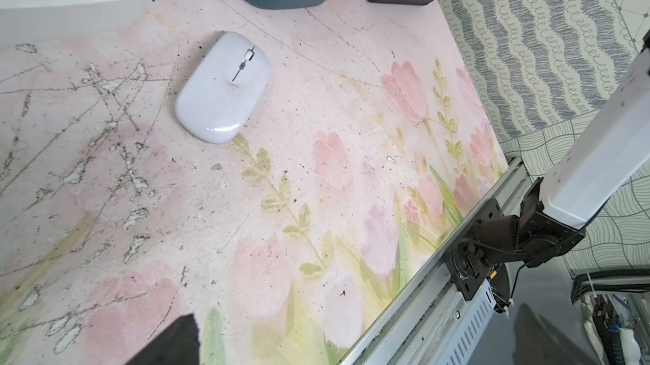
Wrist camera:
Question: Determine whether the white mouse @ <220, 95> is positioned to the right of the gripper in the frame.
Answer: no

Question: After going 20in forward, am I still short of the white mouse @ <220, 95>?
Answer: no

